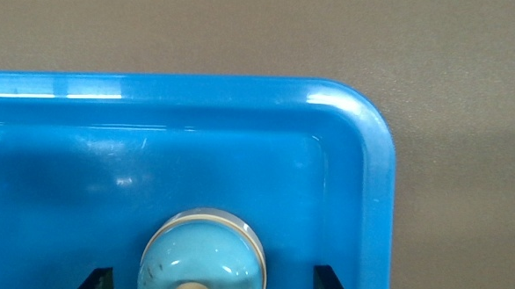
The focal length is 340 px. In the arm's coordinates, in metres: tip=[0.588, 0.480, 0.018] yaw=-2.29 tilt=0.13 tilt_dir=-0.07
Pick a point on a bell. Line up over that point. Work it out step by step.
Bell: at (202, 278)
Where the gripper would land: (213, 272)
Offset right in the image ≈ -0.002 m
Offset up in the image ≈ 0.005 m
Image right, in the arm's axes = (cos(yaw), sin(yaw)) = (cos(-2.29), sin(-2.29)) = (-0.659, -0.752)
Image up, in the arm's axes = (-sin(yaw), cos(yaw)) = (0.752, -0.659)
Move = offset right · image right + offset up · image up = -0.002 · (-0.659, -0.752) + 0.005 · (0.752, -0.659) = (0.005, -0.002) m
New position = tip + move = (0.588, 0.480) + (0.005, -0.002) = (0.593, 0.478) m
Distance to move = √(0.005² + (-0.002)²) = 0.005 m
Lined up already (within 0.02 m)? 0.005 < 0.02, so yes
